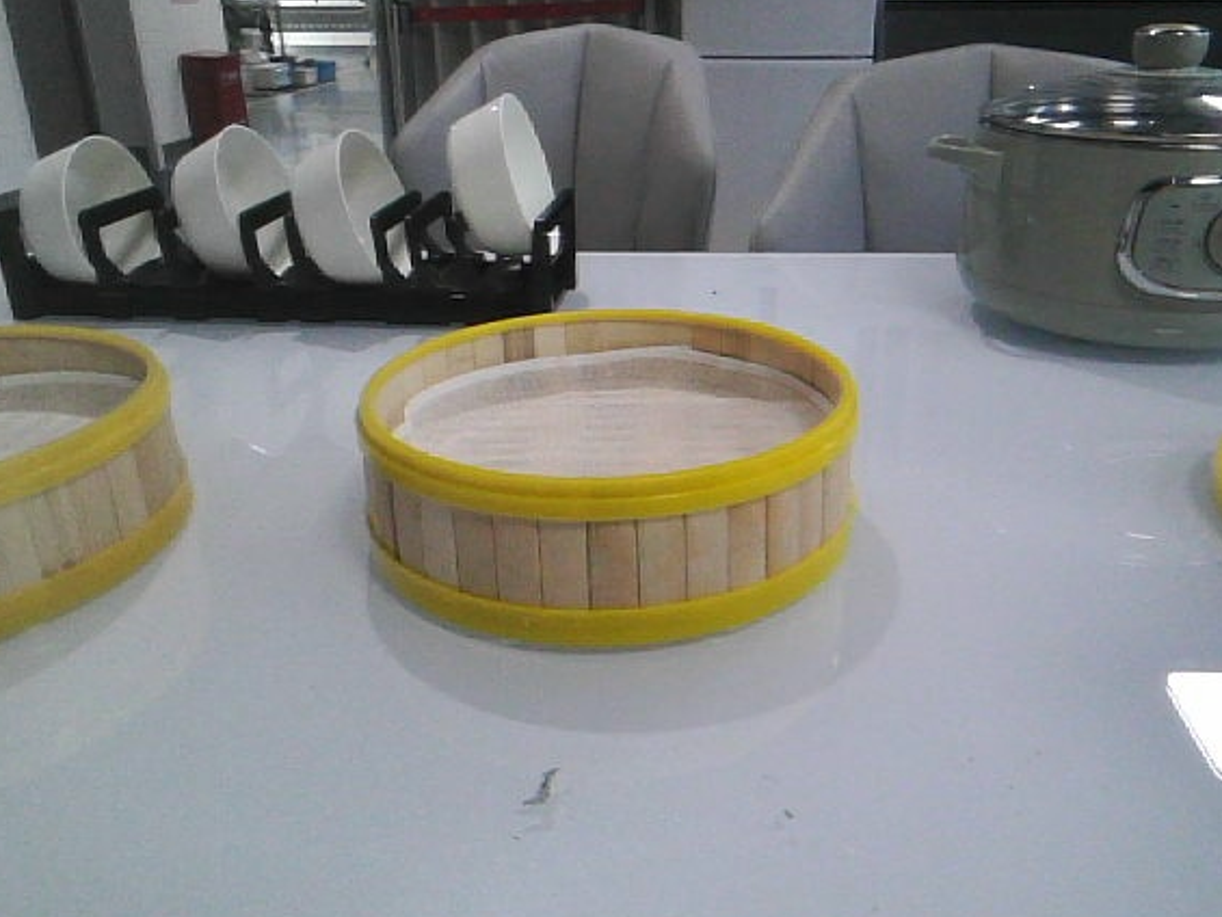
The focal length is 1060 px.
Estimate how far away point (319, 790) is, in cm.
33.9
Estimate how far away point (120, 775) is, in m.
0.34
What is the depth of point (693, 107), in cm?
146.8
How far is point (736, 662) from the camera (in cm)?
40.0
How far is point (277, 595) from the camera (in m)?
0.44
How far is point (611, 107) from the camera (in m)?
1.55
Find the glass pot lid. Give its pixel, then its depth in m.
(1171, 91), 0.698 m
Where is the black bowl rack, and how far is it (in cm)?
(130, 267), 85.4 cm
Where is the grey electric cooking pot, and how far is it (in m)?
(1162, 247), 0.636 m
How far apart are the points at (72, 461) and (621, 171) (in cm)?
120.4
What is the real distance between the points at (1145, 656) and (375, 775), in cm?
28.0
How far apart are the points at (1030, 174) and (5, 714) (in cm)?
61.8
